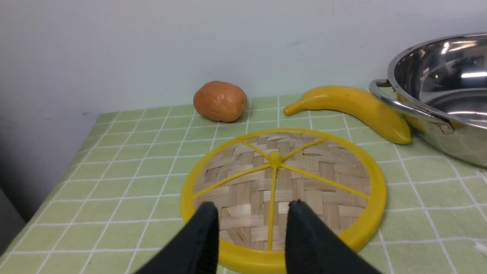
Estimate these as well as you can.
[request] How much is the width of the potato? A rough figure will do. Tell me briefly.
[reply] 82 mm
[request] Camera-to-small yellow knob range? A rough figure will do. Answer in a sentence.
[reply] The depth is 375 mm.
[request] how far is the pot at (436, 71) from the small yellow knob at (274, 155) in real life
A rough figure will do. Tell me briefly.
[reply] Approximately 303 mm.
